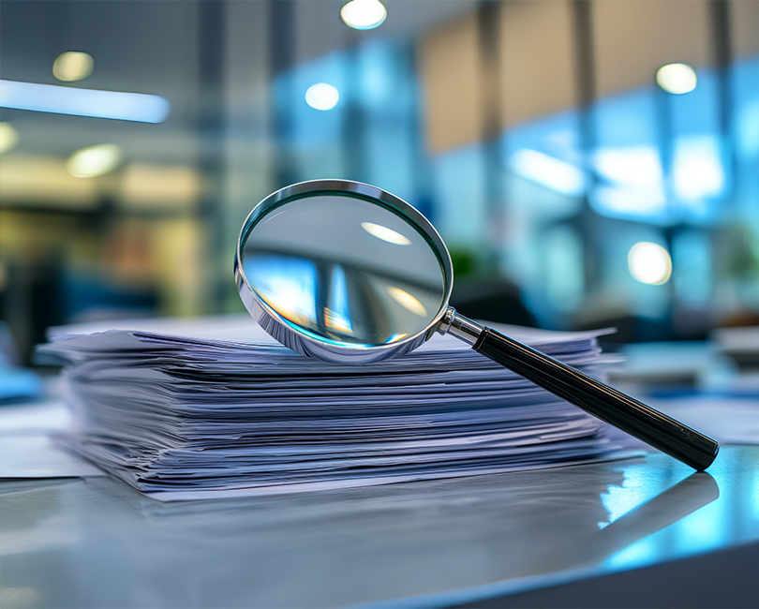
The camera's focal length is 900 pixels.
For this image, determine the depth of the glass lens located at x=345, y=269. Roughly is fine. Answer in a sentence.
In camera coordinates, the glass lens located at x=345, y=269 has a depth of 15 inches.
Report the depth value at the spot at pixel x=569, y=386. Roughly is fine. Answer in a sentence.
The spot at pixel x=569, y=386 sits 14 inches from the camera.
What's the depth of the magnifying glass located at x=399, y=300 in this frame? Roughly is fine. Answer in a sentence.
In this image, the depth of the magnifying glass located at x=399, y=300 is roughly 15 inches.
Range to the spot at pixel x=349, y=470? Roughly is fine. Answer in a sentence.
The range from the camera to the spot at pixel x=349, y=470 is 14 inches.
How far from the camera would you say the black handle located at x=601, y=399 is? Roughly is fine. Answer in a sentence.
The distance between the lens and the black handle located at x=601, y=399 is 14 inches.
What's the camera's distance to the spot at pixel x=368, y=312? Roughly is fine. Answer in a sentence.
The spot at pixel x=368, y=312 lies at roughly 14 inches from the camera.
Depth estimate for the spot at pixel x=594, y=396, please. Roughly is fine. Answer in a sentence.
From the lens, the spot at pixel x=594, y=396 is about 14 inches away.
